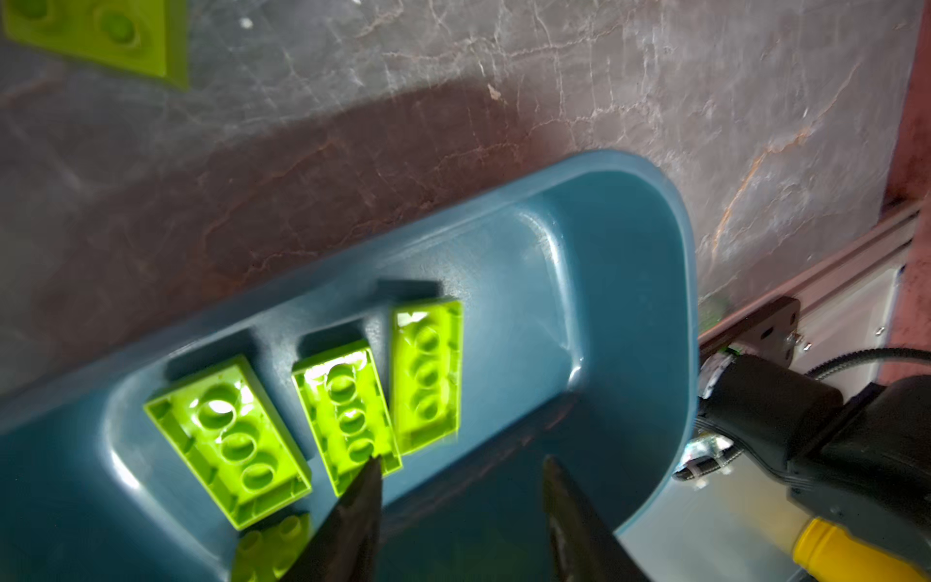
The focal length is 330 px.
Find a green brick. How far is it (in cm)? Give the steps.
Position in the image: (218, 419)
Edge pixels: (190, 376), (271, 513)
Span in the image = sqrt((271 - 190)**2 + (513 - 376)**2) = 159 px
True span ~ 6.6 cm
Distance from the camera = focal length * true span / span in the image = 330 * 6.6 / 159 = 13.7 cm
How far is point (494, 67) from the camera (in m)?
0.145
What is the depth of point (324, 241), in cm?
13.7
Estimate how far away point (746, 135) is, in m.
0.216
